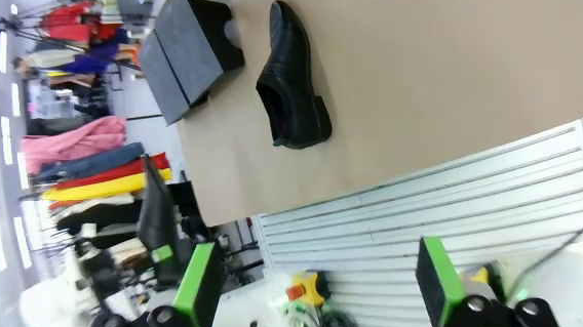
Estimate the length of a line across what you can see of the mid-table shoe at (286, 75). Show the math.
Physical size ~ 9.4 cm
Endpoints: (256, 83), (310, 69)
Apparent size = sqrt((310 - 256)**2 + (83 - 69)**2) = 56 px
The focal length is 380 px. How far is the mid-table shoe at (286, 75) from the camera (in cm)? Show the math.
Distance from the camera = focal length * physical size / apparent size = 380 * 9.4 / 56 = 63.8 cm
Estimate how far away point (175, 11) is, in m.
0.807
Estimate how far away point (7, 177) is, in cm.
307.2
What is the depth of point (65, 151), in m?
2.001
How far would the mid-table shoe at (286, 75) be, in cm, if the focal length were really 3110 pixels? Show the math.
Distance from the camera = focal length * physical size / apparent size = 3110 * 9.4 / 56 = 522.0 cm
